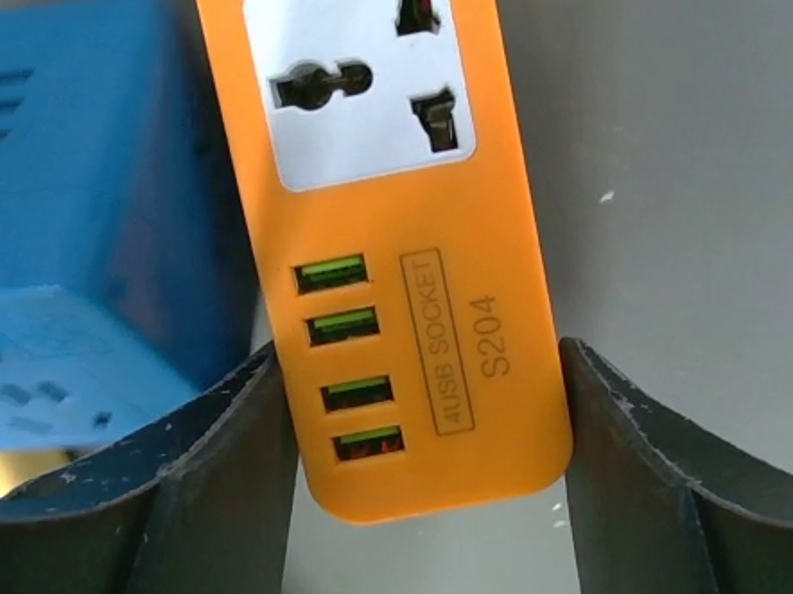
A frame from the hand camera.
> Given the gripper's current pointing direction, how far ahead of the fingertips is the orange socket strip near x=347, y=0?
Still 2.6cm.
> If the gripper were to line up with the blue cube socket near x=67, y=288, would it shift left or right?
Confirmed: left.
> Is the orange socket strip near x=347, y=0 left or right of the robot hand?
From what I can see, left.
